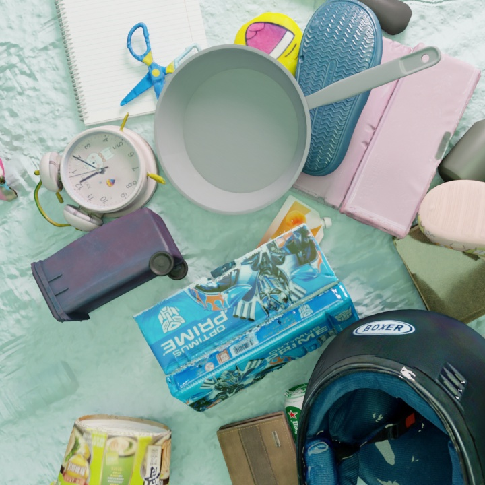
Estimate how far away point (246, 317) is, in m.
0.72
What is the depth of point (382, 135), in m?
0.75
